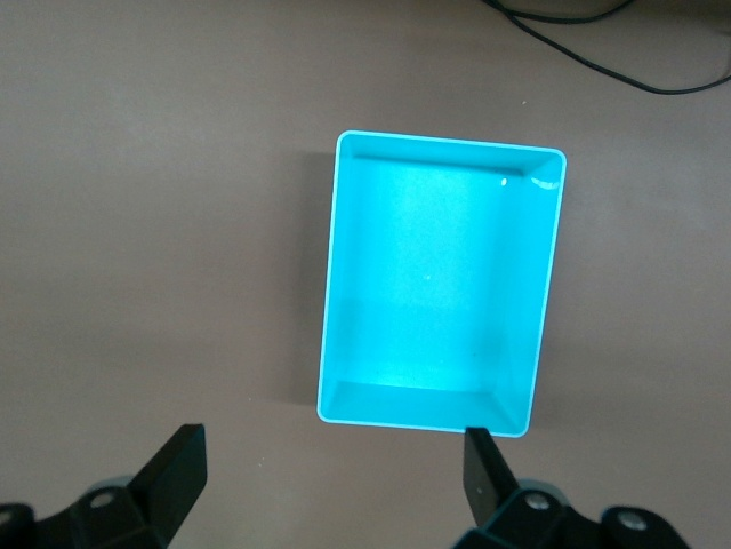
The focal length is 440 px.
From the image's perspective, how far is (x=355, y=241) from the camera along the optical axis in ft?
1.871

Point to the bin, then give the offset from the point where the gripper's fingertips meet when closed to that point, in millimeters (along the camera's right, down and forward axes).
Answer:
(440, 281), offset (104, -52, 412)

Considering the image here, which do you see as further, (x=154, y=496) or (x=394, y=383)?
(x=394, y=383)

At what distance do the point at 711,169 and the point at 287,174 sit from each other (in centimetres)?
53.9

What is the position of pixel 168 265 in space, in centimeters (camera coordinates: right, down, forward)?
(-26.2, -1.4, 57.8)

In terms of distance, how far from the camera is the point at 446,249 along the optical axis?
0.570 meters

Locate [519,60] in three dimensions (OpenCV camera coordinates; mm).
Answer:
(186, -267, 542)

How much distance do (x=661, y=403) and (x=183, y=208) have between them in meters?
0.690

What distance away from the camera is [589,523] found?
0.105m

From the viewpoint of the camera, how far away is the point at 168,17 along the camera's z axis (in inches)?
21.19

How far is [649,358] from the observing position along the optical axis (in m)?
0.589

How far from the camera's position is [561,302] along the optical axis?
58.0cm

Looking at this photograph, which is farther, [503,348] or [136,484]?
[503,348]

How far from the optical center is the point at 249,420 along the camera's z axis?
1.982ft

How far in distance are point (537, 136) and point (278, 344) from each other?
1.405ft

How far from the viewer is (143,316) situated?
0.587 m

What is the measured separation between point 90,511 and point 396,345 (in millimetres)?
498

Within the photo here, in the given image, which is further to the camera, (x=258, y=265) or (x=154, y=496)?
(x=258, y=265)
